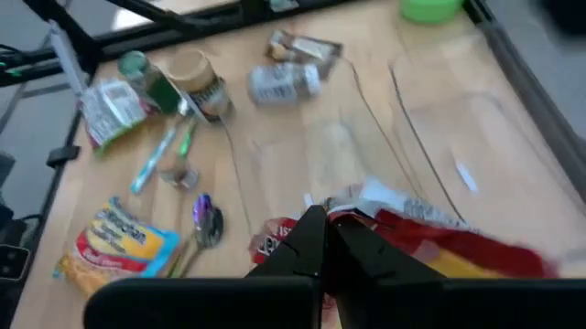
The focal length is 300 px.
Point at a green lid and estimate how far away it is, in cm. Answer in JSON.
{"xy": [133, 62], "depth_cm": 43.0}
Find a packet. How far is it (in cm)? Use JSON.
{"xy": [302, 49], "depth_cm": 50.0}
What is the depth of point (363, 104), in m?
0.45
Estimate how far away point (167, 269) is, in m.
0.38
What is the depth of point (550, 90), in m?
0.38
